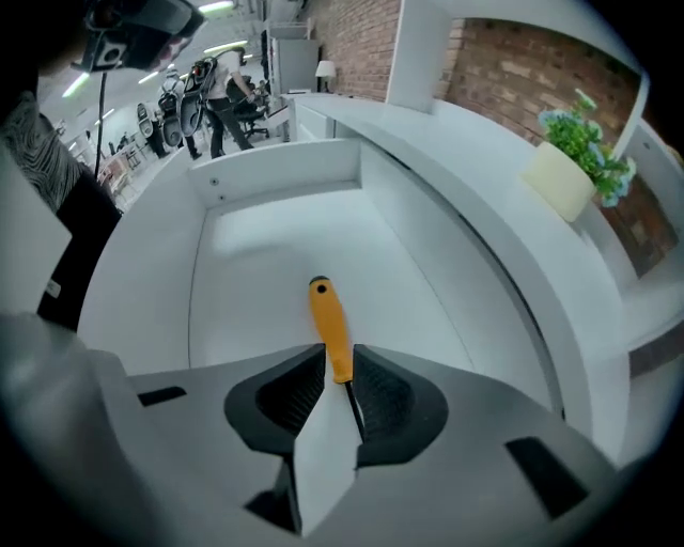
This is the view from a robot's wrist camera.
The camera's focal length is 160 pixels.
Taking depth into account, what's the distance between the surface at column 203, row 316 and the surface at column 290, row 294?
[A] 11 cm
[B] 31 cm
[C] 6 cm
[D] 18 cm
A
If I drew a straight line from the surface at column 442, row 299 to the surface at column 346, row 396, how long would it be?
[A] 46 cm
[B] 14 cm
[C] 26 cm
B
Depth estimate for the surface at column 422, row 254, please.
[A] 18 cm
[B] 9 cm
A
